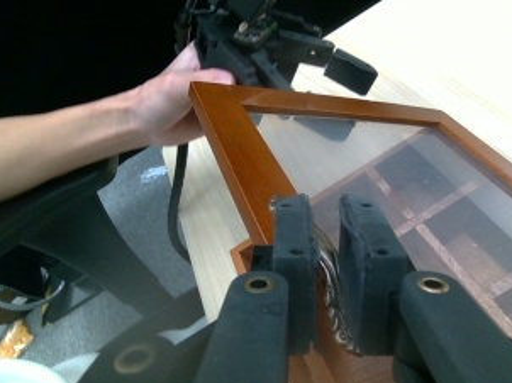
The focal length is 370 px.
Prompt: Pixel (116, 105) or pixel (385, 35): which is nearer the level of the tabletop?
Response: pixel (385, 35)

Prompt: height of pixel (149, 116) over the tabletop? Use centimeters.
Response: 13.4 cm

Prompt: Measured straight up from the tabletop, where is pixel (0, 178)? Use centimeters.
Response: 12.8 cm

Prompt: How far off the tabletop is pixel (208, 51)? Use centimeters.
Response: 16.5 cm

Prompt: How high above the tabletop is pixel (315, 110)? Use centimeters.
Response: 12.8 cm

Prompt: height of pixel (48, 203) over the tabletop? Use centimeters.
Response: 8.9 cm

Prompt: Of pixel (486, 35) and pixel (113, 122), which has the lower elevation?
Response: pixel (486, 35)

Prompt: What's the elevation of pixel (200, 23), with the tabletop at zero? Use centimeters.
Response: 17.9 cm

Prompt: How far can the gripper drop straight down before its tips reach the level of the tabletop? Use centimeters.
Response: 18.6 cm

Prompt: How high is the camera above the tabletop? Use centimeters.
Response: 27.7 cm

